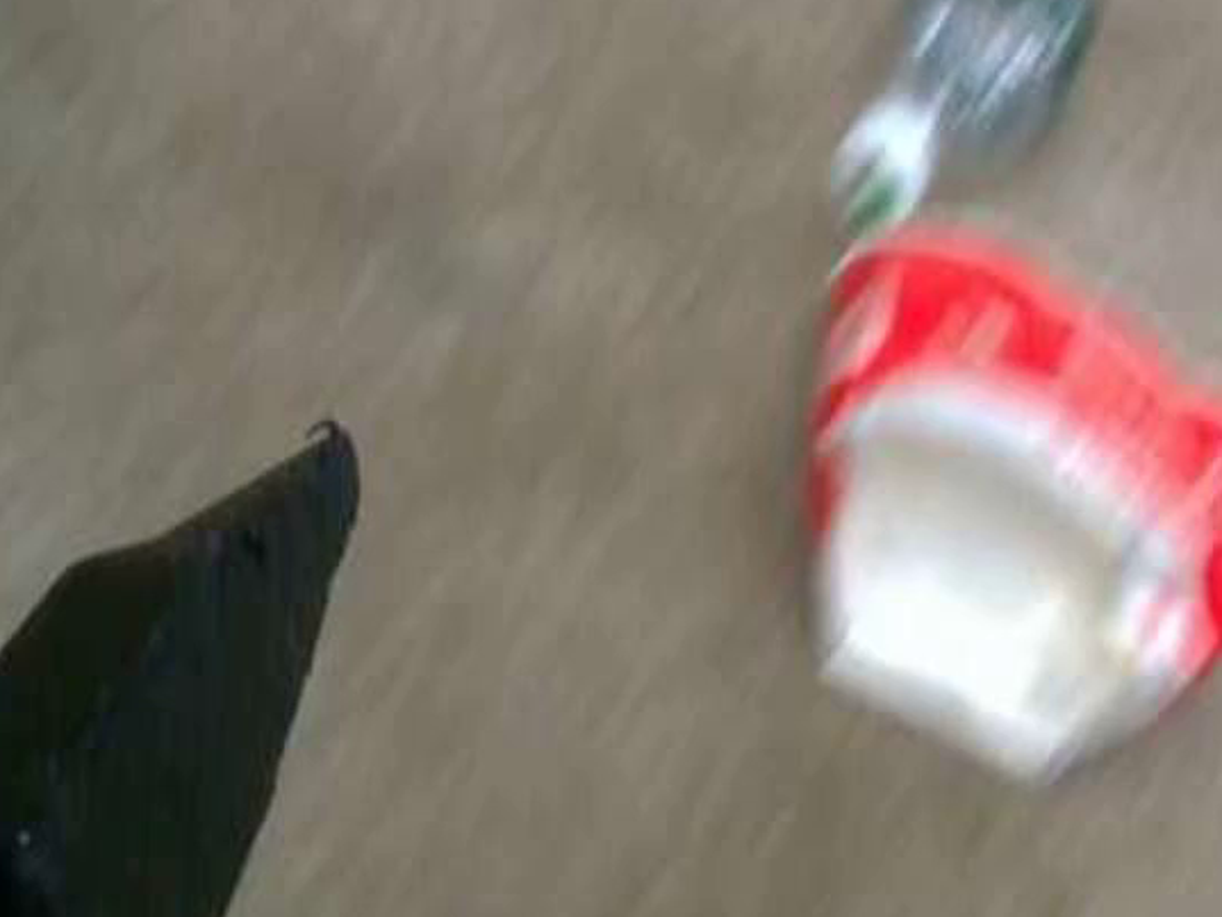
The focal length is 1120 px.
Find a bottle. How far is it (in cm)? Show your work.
Location: (1006, 1)
Opposite edges: (903, 50), (1053, 116)
Apparent size = sqrt((1053 - 903)**2 + (116 - 50)**2) = 164 px
Actual size ~ 6.5 cm
Distance = focal length * actual size / apparent size = 1120 * 6.5 / 164 = 44.4 cm
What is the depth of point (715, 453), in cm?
33.2
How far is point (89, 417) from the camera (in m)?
0.309
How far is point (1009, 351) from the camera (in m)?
0.303
